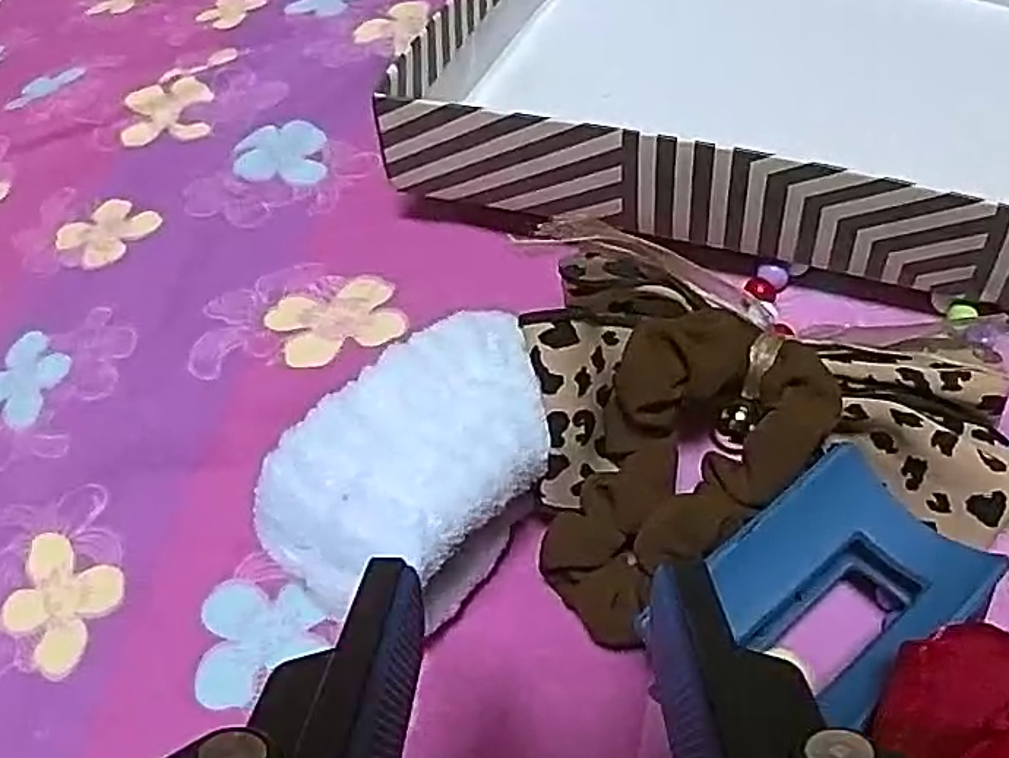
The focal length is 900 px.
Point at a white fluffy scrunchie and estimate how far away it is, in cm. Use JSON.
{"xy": [420, 463], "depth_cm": 18.4}
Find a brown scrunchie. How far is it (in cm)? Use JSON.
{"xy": [598, 555], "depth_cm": 19.4}
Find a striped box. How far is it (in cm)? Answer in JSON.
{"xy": [916, 237], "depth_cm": 22.5}
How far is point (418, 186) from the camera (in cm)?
27.6
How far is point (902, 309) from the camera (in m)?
0.252
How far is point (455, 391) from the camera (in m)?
0.198
